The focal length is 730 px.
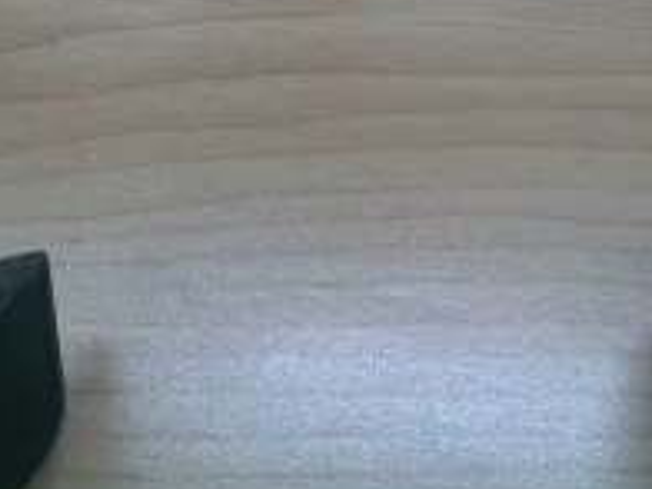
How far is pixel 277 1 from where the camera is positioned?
136mm

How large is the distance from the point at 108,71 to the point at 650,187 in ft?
0.31

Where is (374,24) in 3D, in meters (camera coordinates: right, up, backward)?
(0.009, 0.041, -0.134)

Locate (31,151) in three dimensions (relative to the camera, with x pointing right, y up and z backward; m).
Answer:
(-0.049, 0.016, -0.121)

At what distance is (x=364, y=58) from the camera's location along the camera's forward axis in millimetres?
131

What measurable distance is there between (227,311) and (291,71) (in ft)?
0.15

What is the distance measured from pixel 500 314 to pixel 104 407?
59 mm

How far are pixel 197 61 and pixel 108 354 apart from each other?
5.6 cm

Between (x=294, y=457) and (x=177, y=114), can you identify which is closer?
(x=294, y=457)

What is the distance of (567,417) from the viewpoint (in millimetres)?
102

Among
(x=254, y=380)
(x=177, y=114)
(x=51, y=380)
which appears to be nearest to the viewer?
(x=51, y=380)

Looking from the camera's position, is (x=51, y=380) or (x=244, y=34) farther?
(x=244, y=34)

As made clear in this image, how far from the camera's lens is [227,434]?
100mm

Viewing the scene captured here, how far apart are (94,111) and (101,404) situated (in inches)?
2.03

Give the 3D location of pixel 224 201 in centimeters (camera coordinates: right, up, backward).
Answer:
(-1.6, 0.7, -11.7)

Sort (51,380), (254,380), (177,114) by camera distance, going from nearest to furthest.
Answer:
1. (51,380)
2. (254,380)
3. (177,114)

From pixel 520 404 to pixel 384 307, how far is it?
0.078ft

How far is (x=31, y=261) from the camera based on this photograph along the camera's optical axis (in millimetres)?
82

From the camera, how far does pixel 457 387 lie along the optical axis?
103 millimetres

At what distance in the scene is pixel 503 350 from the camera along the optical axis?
0.11 meters

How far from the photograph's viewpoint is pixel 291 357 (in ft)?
0.34

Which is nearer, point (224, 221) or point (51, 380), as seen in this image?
point (51, 380)

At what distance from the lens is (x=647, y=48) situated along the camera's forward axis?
133mm
